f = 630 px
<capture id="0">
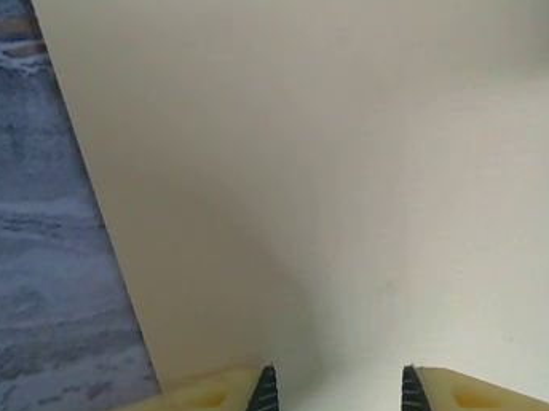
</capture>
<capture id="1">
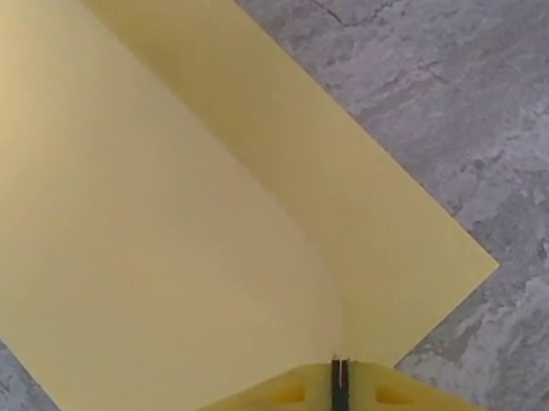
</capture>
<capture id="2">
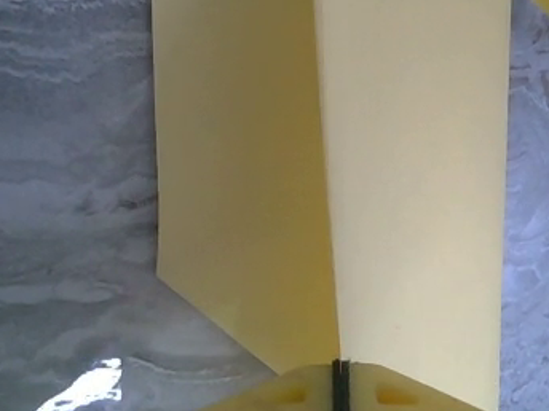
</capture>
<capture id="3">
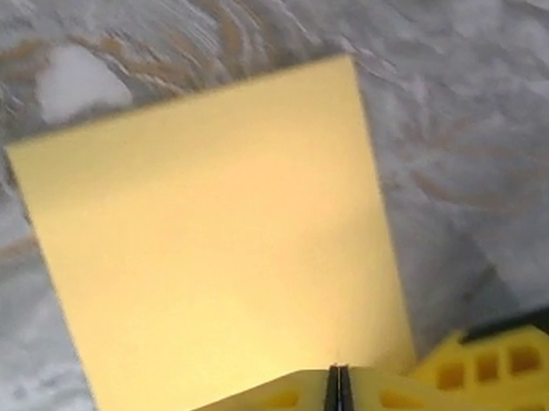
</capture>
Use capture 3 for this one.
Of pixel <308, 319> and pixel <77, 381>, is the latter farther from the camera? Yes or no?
no
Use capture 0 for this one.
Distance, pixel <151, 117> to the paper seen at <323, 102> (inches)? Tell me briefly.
Roughly 1.1 inches in a straight line.
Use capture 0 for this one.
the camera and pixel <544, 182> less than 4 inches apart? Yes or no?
no
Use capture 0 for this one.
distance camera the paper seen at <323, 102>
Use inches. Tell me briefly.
Depth: 3.7 inches.
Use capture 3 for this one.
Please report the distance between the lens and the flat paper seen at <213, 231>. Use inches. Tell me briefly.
Depth: 6.8 inches.
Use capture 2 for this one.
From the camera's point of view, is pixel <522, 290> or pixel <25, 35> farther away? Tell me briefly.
Probably pixel <522, 290>.
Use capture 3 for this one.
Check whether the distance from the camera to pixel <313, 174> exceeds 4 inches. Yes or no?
yes
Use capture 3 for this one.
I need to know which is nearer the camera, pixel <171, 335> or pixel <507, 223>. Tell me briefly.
It looks like pixel <171, 335> is nearer.
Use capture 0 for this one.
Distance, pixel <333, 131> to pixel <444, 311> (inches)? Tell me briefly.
About 1.7 inches, straight-line.
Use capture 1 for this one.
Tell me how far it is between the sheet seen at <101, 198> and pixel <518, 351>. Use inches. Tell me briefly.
About 3.8 inches apart.
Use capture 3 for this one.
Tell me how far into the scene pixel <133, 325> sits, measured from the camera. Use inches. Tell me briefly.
Depth: 6.6 inches.
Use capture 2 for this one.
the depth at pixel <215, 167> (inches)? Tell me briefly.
The camera is 4.0 inches from pixel <215, 167>.
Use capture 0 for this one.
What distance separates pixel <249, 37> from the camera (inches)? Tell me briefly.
Around 3.4 inches.
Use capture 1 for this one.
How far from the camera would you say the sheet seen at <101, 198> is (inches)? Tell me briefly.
Roughly 5.9 inches.
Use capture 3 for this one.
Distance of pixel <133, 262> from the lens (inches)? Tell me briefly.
The depth is 6.5 inches.
